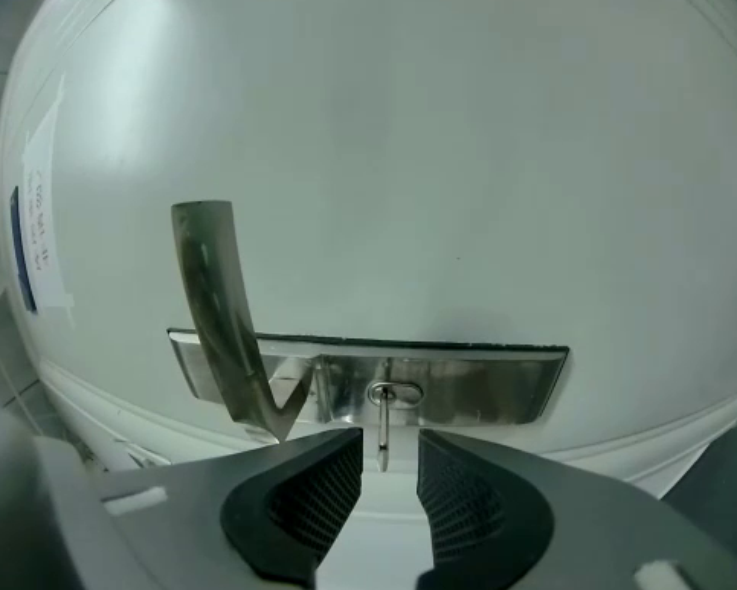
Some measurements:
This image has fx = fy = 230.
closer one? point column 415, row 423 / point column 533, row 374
point column 533, row 374

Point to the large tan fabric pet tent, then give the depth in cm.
not visible

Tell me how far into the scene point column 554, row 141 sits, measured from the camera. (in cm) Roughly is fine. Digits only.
9

